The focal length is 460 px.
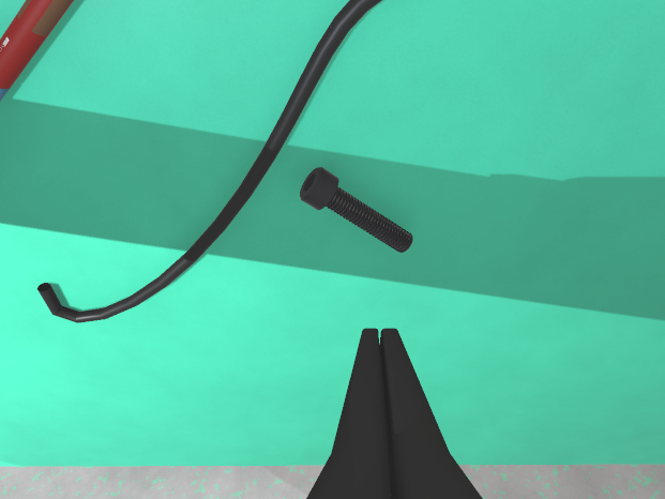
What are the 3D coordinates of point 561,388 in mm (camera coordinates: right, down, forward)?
(151, 91, 303)

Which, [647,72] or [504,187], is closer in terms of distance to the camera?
[647,72]

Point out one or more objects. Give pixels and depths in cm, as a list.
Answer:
- bolt [351, 209]: 18.7 cm

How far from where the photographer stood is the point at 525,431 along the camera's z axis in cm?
34.6

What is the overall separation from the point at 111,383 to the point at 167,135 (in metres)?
0.200

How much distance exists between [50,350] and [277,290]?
15.1cm

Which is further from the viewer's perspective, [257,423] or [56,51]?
[257,423]

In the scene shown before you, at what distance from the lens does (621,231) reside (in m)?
0.209

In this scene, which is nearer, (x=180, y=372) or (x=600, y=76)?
(x=600, y=76)

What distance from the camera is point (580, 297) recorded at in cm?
24.0

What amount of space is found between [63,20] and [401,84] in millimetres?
113

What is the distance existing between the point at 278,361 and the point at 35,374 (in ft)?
0.518

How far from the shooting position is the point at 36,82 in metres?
0.164

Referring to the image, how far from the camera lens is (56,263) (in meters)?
0.227

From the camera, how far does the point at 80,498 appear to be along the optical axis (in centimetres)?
51.2

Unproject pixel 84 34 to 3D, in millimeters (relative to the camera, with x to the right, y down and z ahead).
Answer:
(-82, -71, 152)

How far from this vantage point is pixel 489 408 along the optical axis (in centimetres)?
32.3

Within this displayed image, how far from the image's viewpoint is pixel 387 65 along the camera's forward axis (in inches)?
6.23
